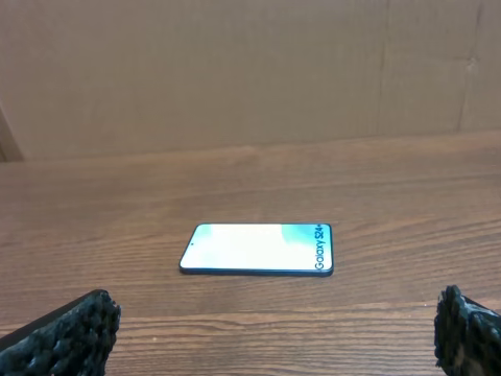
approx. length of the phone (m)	0.160
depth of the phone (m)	0.369
